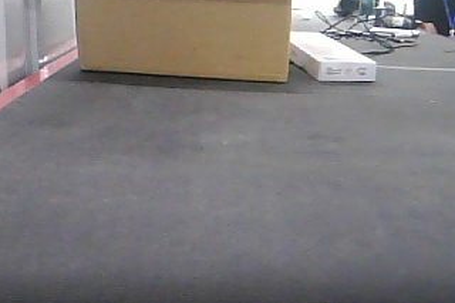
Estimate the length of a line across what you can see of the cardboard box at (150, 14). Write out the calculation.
Real size ≈ 45.3 cm
Edges: (75, 10), (289, 24)
Size in the image = √((289 − 75)² + (24 − 10)²) = 214 px
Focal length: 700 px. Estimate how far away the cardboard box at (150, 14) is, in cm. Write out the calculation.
Depth = focal length × real size ÷ size in the image = 700 × 45.3 ÷ 214 = 148.2 cm
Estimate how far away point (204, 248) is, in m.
0.673
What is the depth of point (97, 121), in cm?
110.7
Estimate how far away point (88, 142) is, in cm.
99.1
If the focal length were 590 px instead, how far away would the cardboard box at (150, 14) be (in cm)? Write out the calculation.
Depth = focal length × real size ÷ size in the image = 590 × 45.3 ÷ 214 = 124.9 cm
